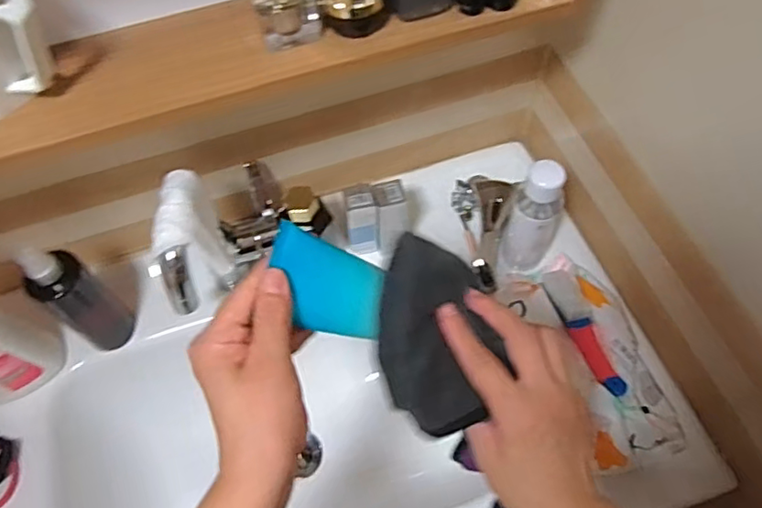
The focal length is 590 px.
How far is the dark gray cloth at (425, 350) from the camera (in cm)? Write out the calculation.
Opposite edges: (397, 239), (470, 427)
True size ≈ 13.3 cm
Apparent size = √((470 - 397)² + (427 - 239)²) = 202 px
Depth = focal length × true size / apparent size = 590 × 13.3 / 202 = 38.8 cm
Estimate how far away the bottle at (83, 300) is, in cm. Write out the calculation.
Opposite edges: (22, 250), (129, 341)
True size ≈ 15.0 cm
Apparent size = √((129 - 22)² + (341 - 250)²) = 140 px
Depth = focal length × true size / apparent size = 590 × 15.0 / 140 = 63.2 cm
